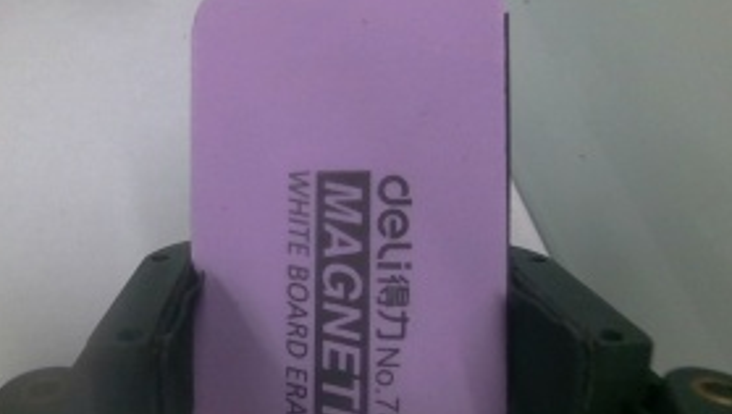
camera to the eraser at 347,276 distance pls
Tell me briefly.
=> 8 centimeters or so.
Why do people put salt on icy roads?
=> Salt lowers the freezing point of water, which helps the ice melt.
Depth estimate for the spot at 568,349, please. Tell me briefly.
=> The camera is 7 centimeters from the spot at 568,349.
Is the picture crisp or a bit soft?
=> It's a bit soft and grainy, with dull lighting.
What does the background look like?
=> It's a plain, pale grey and whitish surface with little on it.
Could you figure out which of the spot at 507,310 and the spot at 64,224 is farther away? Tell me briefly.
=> It's the spot at 64,224.
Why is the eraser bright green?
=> It isn't green; the eraser is light purple.
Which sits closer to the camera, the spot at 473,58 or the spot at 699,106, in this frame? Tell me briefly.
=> The spot at 473,58 is nearer the lens.
